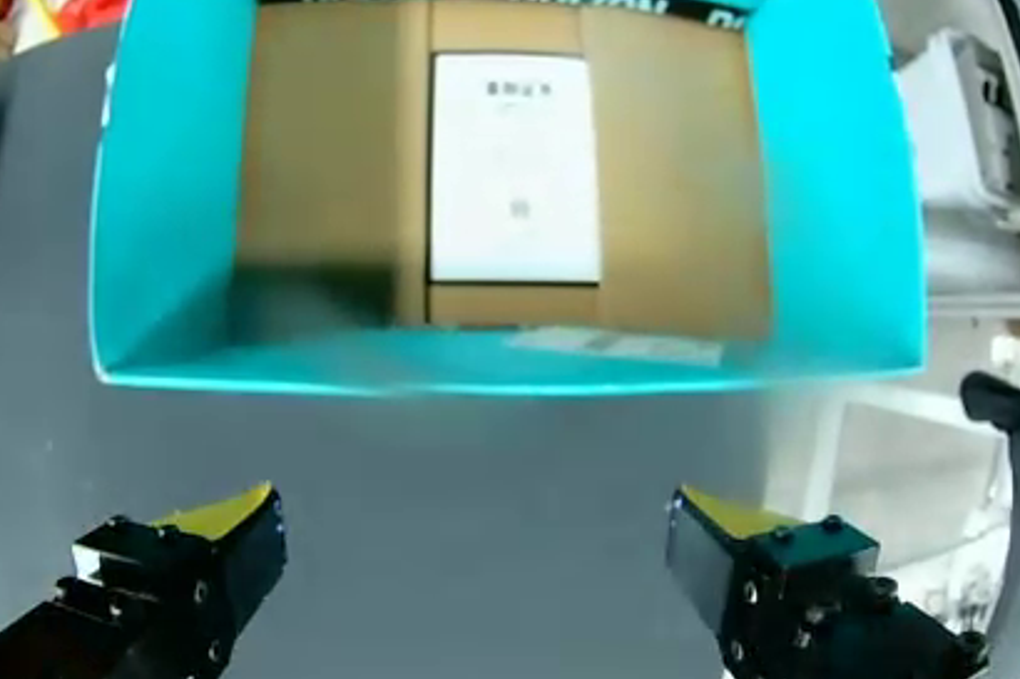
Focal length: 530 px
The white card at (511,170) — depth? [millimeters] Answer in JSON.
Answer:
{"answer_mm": 345}
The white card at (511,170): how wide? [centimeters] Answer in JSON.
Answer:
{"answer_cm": 11.1}
